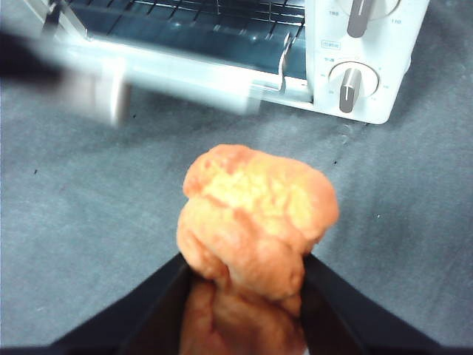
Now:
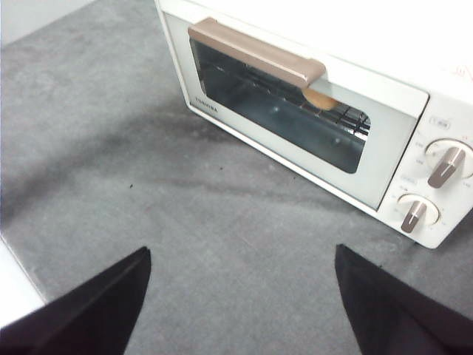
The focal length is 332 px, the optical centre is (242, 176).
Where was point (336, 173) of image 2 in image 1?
[255, 73]
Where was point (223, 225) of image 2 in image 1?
[153, 178]
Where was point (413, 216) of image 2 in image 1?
[347, 88]
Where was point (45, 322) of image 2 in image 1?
on the gripper
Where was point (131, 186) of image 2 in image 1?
[35, 171]
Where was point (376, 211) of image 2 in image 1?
[312, 102]
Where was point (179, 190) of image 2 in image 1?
[92, 157]
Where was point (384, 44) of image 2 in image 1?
out of view
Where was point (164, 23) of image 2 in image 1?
out of view
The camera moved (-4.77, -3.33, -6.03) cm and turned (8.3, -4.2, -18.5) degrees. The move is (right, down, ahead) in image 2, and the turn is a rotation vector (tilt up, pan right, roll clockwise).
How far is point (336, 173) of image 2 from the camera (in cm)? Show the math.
Same point in image 1: (255, 73)
Lens distortion: small
With the camera's turn undone = (255, 73) rotated by (-8.3, 4.2, 18.5) degrees = (302, 135)
Parallax in y = 135 - 173 = -38 px
Pixels from centre = 135 - 176 = -41 px
Depth = (focal length * move down - pixels from centre * move ahead) / parallax = (332 * (-3.33) - (-41) * (-6.03)) / (-38) = (-1105.56 - 247.23) / (-38) = -1352.79 / (-38) = 35.6 cm
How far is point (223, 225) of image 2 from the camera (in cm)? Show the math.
Same point in image 1: (153, 178)
Lens distortion: small
With the camera's turn undone = (153, 178) rotated by (-8.3, 4.2, 18.5) degrees = (174, 201)
Parallax in x = 174 - 223 = -49 px
Pixels from centre = 174 - 242 = -68 px
Depth = (focal length * move right - pixels from centre * move ahead) / parallax = (332 * (-4.77) - (-68) * (-6.03)) / (-49) = (-1583.64 - 410.04) / (-49) = -1993.68 / (-49) = 40.7 cm
